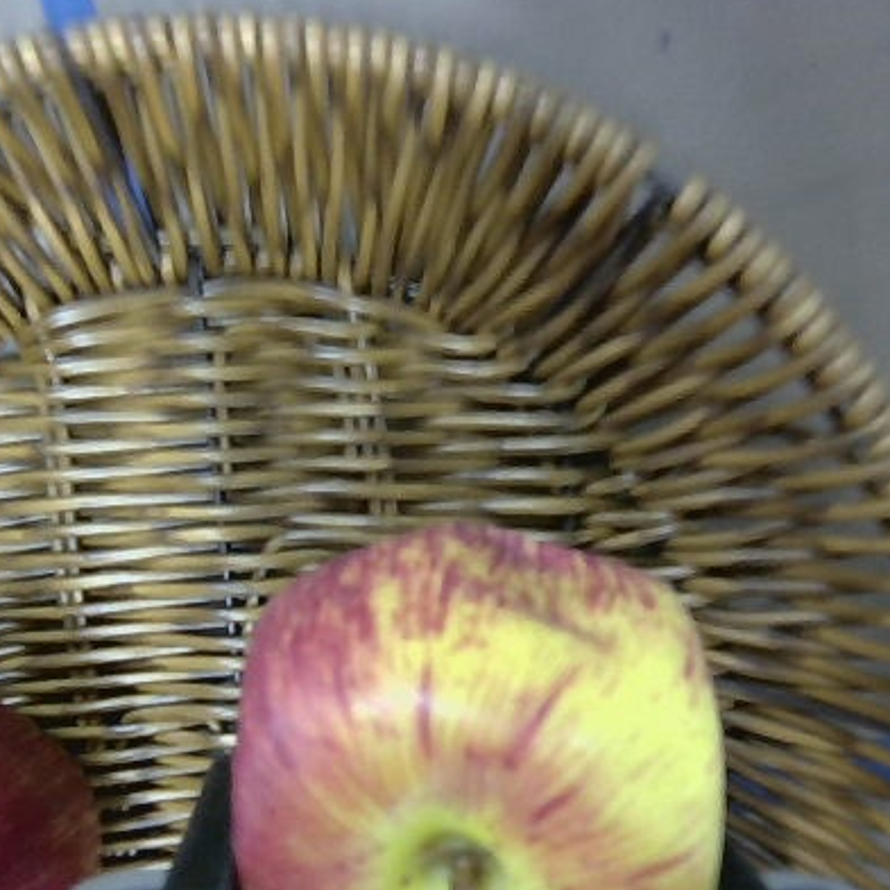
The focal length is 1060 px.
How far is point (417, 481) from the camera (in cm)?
19.9
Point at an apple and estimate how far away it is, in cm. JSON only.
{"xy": [481, 759], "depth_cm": 11.2}
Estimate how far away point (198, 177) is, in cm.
17.5
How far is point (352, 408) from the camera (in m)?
0.197
